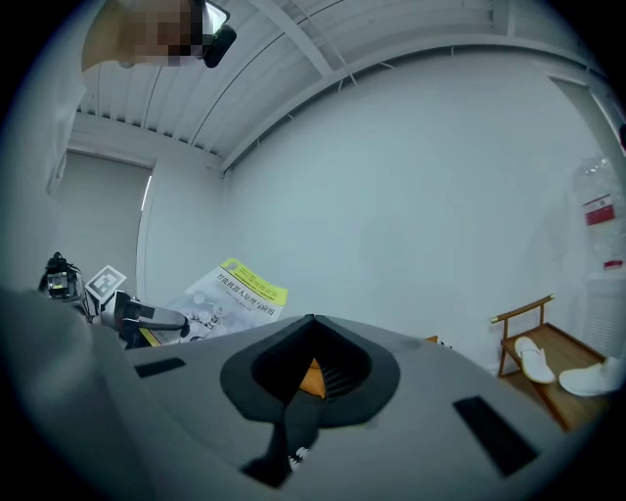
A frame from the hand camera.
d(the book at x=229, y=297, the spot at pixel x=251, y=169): 1.71 metres
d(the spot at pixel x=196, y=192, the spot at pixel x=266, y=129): 1.11 metres
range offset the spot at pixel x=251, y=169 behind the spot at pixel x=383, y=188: 0.75 metres
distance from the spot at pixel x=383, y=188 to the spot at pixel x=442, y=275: 0.57 metres
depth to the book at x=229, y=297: 0.26 metres
